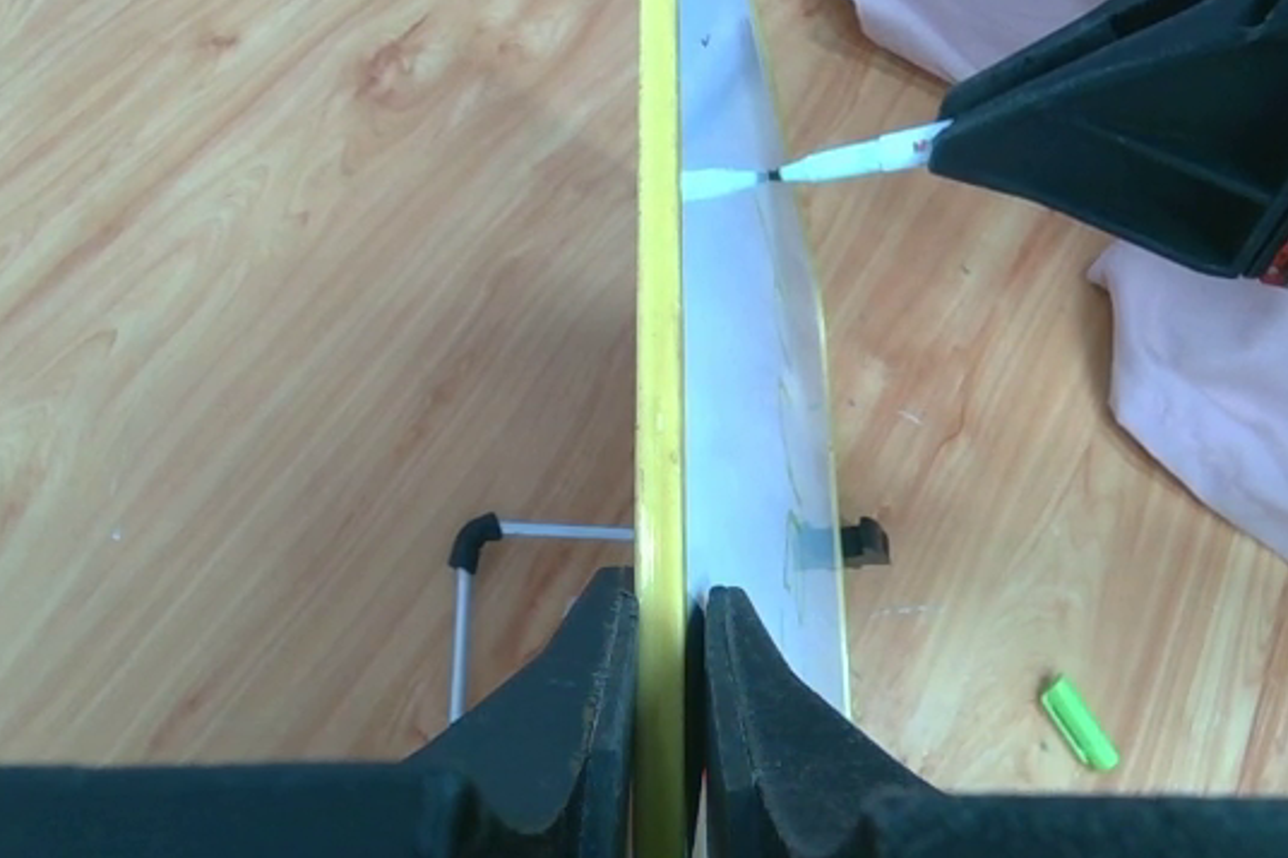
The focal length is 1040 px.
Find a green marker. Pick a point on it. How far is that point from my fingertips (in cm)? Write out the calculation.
Where the fingertips would meet: at (671, 601), depth ≈ 14.9 cm
Green marker: at (1065, 707), depth ≈ 42.8 cm
Ahead = object depth - fingertip depth = 42.8 - 14.9 = 27.9 cm
Right of the fingertips ≈ 16.2 cm
Down from the fingertips ≈ 7.9 cm
Distance = √(ahead² + right² + down²) = √(27.9² + 16.2² + 7.9²) = 33.2 cm
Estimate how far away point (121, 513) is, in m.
0.366
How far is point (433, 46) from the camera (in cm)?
47.3
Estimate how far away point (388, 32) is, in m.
0.469
